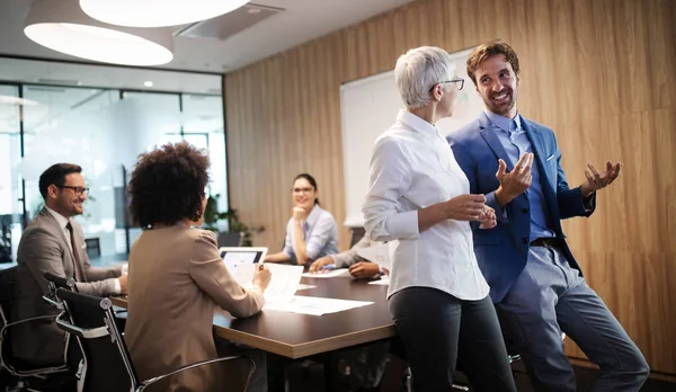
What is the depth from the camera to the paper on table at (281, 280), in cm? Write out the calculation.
Edge pixels: (268, 268), (303, 268)
Actual span parallel to the image plane ≈ 16.8 cm
Span in pixels = 303 - 268 = 35 px
Focal length ≈ 620 px
Depth = focal length * actual span / span in pixels = 620 * 16.8 / 35 = 297.6 cm
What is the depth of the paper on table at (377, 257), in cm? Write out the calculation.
Edge pixels: (356, 252), (394, 252)
Actual span parallel to the image plane ≈ 21.1 cm
Span in pixels = 394 - 356 = 38 px
Depth = focal length * actual span / span in pixels = 620 * 21.1 / 38 = 344.3 cm
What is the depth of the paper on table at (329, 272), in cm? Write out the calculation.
Edge pixels: (302, 276), (349, 272)
Actual span parallel to the image plane ≈ 29.6 cm
Span in pixels = sqrt((349 - 302)^2 + (276 - 272)^2) = 47 px
Depth = focal length * actual span / span in pixels = 620 * 29.6 / 47 = 390.5 cm
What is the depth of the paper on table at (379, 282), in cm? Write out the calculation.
Edge pixels: (368, 282), (389, 283)
Actual span parallel to the image plane ≈ 11.4 cm
Span in pixels = sqrt((389 - 368)^2 + (283 - 282)^2) = 21 px
Depth = focal length * actual span / span in pixels = 620 * 11.4 / 21 = 336.6 cm
